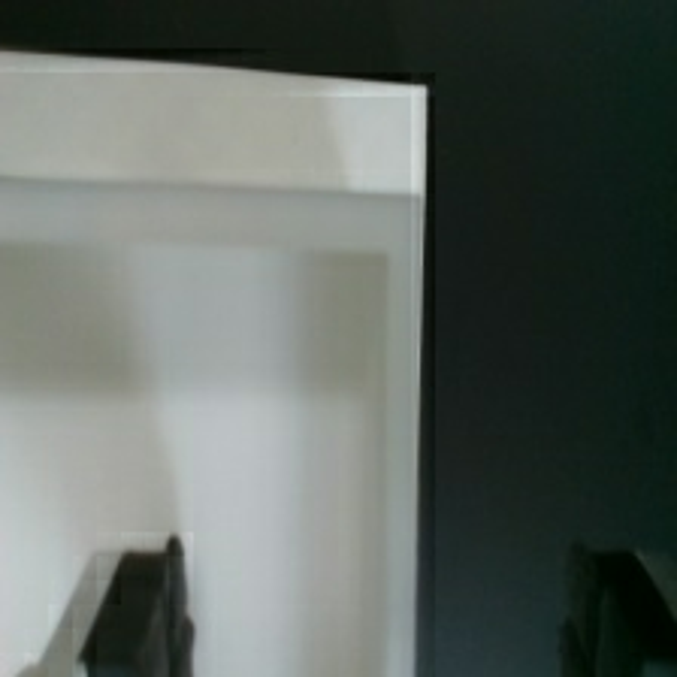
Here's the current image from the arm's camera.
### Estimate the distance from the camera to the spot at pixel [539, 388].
Close to 18.5 centimetres.

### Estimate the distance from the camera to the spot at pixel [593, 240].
Close to 18.3 centimetres.

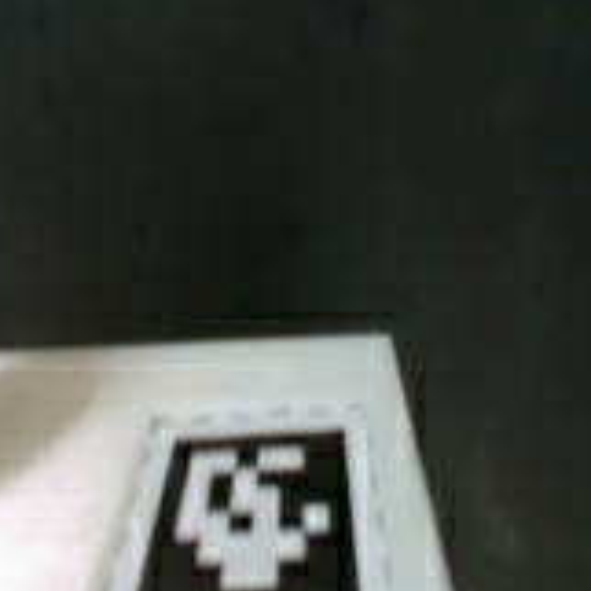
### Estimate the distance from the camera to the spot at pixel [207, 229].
Close to 13.4 centimetres.

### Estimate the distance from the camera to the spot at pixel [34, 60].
Close to 12.8 centimetres.

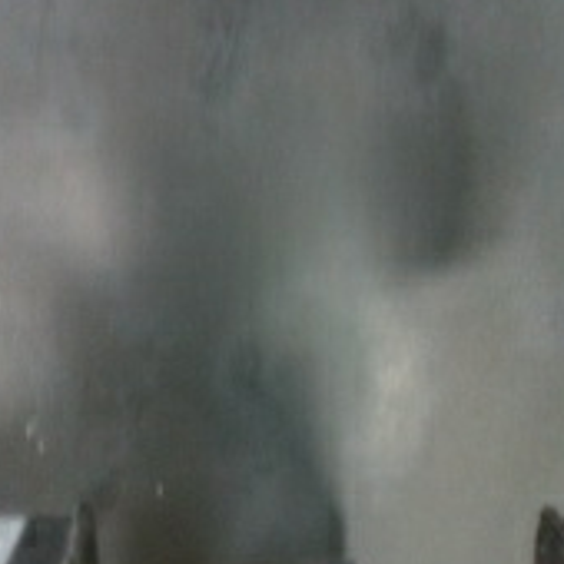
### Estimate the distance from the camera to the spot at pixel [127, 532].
Close to 10.7 centimetres.

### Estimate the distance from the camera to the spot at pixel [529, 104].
Close to 9.5 centimetres.

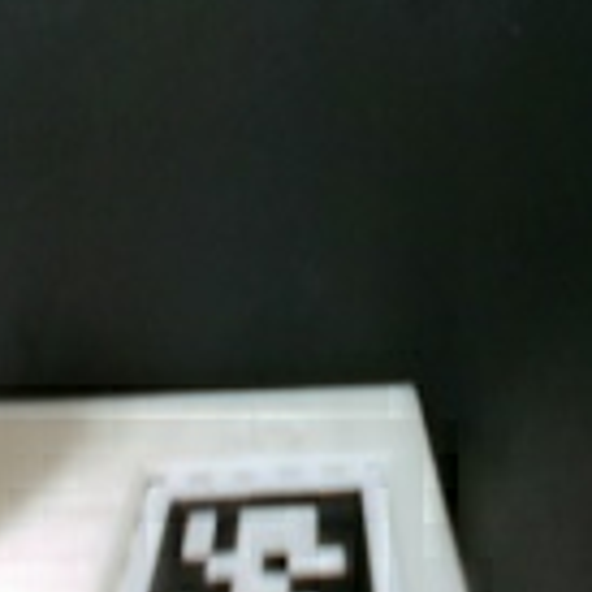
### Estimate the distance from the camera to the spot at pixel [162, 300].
Close to 9.1 centimetres.

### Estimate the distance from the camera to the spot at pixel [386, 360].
Close to 9.3 centimetres.

